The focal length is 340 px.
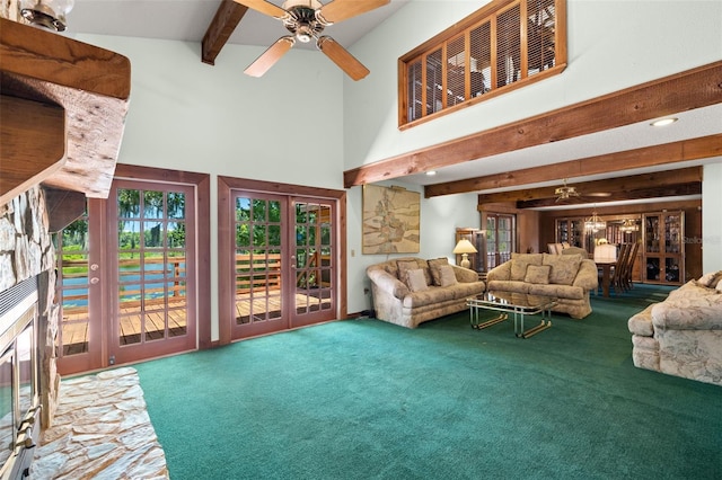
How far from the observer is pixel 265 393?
2723 mm

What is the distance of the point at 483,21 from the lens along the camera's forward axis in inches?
137

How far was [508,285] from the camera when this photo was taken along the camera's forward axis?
6016 millimetres

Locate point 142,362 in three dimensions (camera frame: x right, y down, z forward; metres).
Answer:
(-2.21, 1.24, 3.48)

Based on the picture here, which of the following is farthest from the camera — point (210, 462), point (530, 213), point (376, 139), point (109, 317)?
point (530, 213)

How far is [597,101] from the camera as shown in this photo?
106 inches

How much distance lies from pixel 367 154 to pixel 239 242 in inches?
81.6

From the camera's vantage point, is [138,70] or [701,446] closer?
[701,446]

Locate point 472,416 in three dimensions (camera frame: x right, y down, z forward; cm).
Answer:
(76, 121, 235)

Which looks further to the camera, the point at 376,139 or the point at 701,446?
the point at 376,139

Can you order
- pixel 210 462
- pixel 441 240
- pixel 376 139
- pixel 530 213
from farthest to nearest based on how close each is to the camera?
pixel 530 213, pixel 441 240, pixel 376 139, pixel 210 462

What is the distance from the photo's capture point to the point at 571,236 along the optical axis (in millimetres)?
11203

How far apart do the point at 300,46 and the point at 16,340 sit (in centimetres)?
448

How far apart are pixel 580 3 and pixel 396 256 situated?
403 cm

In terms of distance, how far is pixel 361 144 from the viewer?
4.88m

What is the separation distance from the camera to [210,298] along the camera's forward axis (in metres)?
3.93

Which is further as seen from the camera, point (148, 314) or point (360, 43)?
point (360, 43)

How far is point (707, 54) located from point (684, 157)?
199 cm

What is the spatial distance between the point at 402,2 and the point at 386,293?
3.81m

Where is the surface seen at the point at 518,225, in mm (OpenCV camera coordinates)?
(4516, -405, 9859)

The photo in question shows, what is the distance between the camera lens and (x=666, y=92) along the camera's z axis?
2398 millimetres

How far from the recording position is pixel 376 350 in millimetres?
3738

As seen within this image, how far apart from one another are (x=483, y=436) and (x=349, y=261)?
11.1 ft
